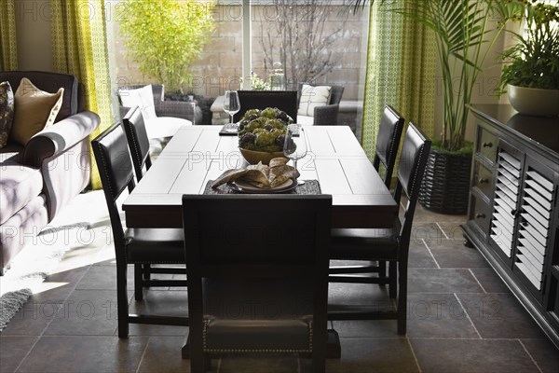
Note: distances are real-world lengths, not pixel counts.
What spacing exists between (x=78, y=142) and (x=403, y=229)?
2.46m

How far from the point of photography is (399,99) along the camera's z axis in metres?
4.82

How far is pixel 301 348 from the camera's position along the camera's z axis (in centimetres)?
203

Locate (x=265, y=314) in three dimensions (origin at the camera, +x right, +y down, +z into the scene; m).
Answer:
(-0.04, 0.39, 2.05)

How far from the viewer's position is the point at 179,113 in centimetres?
505

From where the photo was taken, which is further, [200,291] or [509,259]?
[509,259]

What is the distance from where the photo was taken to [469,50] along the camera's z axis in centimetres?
480

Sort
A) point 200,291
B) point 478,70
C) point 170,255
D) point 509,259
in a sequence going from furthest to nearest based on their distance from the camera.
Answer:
1. point 478,70
2. point 509,259
3. point 170,255
4. point 200,291

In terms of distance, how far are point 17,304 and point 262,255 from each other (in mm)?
1635

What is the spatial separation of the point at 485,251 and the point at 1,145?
293 centimetres

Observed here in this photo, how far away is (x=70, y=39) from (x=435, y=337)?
10.8ft

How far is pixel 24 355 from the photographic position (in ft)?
8.78

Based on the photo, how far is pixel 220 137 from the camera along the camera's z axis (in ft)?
11.3

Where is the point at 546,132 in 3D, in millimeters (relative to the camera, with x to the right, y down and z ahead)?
(1164, -234, 2930)

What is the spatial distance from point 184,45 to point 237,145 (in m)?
1.99

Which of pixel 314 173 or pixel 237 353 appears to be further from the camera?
pixel 314 173

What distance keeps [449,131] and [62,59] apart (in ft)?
9.12

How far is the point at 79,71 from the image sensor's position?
15.7 ft

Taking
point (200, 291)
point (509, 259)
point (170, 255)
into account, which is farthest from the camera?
point (509, 259)

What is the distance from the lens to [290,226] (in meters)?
1.89

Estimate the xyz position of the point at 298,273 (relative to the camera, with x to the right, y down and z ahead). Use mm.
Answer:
(57, 258, 1990)

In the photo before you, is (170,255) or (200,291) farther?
(170,255)

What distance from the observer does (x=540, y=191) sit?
9.09 ft
